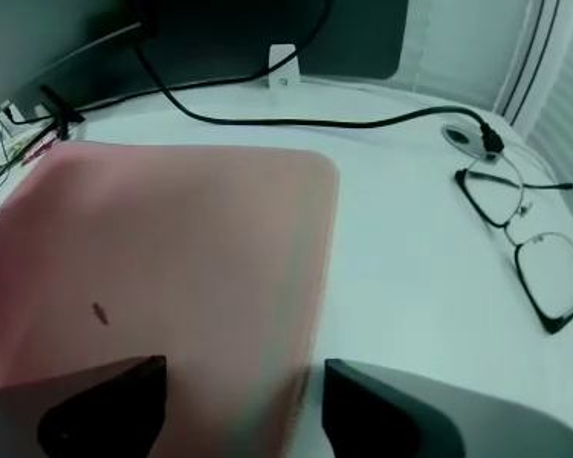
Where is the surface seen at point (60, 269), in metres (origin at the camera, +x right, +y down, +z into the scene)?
(-0.189, 0.031, 0.136)

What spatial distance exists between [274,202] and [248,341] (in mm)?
100

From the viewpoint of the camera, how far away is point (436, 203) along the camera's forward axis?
174 millimetres

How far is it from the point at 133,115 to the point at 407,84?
39.6 centimetres

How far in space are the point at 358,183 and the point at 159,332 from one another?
177 mm

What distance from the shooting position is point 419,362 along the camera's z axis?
0.110 m

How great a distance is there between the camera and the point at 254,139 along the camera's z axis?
0.723ft

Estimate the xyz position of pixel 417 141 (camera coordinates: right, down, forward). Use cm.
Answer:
(13.3, -8.8, 22.0)

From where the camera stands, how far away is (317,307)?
12.8cm

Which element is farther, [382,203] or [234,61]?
[234,61]

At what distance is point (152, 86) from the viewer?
1.005ft

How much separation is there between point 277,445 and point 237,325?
2.62 inches

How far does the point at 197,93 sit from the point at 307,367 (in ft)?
1.155

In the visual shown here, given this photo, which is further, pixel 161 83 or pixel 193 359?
pixel 161 83

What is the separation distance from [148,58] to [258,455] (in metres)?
0.453

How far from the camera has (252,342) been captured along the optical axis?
11.6 centimetres

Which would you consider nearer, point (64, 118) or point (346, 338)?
point (346, 338)

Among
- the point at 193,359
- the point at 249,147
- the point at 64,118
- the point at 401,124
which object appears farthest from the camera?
the point at 64,118

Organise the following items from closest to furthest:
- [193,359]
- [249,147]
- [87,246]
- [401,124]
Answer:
1. [193,359]
2. [87,246]
3. [249,147]
4. [401,124]

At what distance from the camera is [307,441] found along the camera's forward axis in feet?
0.288

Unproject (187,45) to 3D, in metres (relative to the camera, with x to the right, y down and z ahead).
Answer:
(-0.123, -0.258, 0.257)

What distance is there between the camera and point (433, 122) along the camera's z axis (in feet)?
0.800

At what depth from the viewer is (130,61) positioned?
26.3 cm
